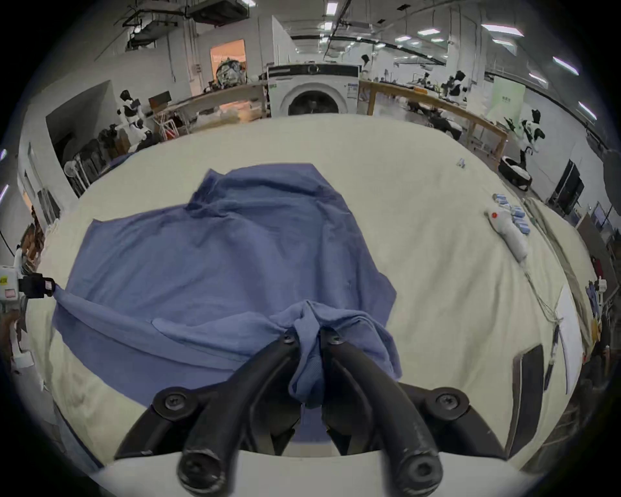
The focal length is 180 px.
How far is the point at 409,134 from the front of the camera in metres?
0.525

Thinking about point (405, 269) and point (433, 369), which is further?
point (405, 269)

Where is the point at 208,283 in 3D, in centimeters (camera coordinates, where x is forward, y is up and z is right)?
(22.1, -4.7, -13.7)

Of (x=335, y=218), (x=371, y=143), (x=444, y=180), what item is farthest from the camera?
(x=371, y=143)

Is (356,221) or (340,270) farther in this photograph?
(356,221)

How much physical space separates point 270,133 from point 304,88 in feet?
2.567

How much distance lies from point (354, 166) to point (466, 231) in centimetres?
24.6

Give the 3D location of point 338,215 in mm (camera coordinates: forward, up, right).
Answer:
(267, 48, 42)

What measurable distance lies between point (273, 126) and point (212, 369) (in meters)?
0.711

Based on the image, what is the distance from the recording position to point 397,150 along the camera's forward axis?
1.356 ft

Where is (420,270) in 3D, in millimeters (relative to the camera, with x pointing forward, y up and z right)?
(197, -26, 134)

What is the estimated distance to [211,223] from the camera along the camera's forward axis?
23.6 centimetres

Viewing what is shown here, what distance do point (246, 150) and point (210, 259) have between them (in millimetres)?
341

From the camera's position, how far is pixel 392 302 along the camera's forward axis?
17.2 centimetres

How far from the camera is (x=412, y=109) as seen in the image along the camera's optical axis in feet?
13.587

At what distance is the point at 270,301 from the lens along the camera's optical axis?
20.1 cm

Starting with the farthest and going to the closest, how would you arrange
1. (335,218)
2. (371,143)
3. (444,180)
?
(371,143)
(444,180)
(335,218)

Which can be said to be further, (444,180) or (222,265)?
(444,180)

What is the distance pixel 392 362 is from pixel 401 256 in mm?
124

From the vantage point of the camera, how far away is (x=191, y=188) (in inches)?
12.70

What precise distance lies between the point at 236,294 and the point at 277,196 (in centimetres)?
14.1

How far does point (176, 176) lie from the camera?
14.53 inches

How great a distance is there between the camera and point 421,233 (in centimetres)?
23.2
